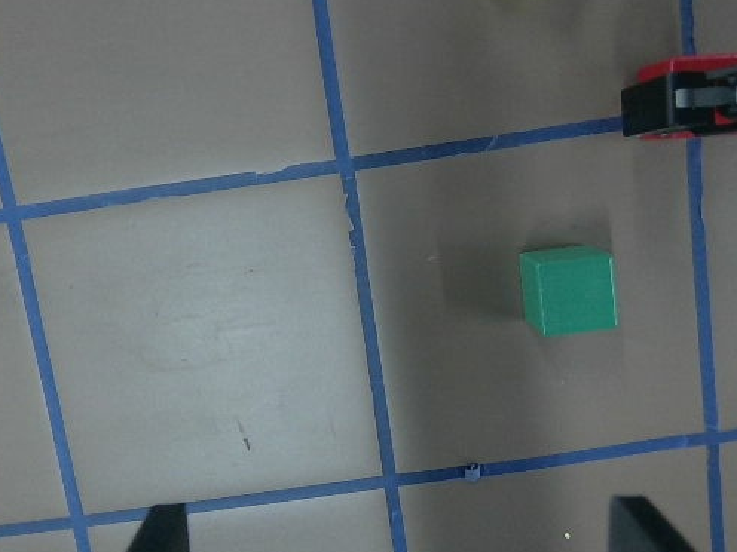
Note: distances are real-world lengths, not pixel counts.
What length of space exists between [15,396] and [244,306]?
0.606 ft

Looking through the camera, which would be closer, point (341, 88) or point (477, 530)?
point (341, 88)

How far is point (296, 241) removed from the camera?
487 millimetres

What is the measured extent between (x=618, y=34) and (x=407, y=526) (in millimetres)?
384

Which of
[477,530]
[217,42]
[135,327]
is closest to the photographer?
[217,42]

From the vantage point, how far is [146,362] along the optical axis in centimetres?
49.9

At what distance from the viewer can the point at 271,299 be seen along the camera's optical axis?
49.4cm

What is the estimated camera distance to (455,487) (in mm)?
523

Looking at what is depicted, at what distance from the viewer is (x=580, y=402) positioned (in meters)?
0.51

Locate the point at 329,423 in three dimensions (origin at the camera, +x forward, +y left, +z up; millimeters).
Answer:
(511, 29, -110)

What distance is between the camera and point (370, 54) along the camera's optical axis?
0.47 meters

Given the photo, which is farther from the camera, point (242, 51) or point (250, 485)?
point (250, 485)

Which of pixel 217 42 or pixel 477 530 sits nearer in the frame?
pixel 217 42

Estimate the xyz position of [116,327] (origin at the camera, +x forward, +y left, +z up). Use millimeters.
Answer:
(494, 183, -37)

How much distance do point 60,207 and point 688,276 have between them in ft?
1.47

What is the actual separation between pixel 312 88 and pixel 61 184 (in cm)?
18.9

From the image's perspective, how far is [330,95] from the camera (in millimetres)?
471

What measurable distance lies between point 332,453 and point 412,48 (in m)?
0.30

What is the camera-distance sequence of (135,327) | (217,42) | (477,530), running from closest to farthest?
1. (217,42)
2. (135,327)
3. (477,530)

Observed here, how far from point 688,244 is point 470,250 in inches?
6.06

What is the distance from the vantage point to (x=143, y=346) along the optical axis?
497 mm

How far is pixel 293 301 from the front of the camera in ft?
1.62

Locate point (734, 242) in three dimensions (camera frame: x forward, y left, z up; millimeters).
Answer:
(497, -258, 24)
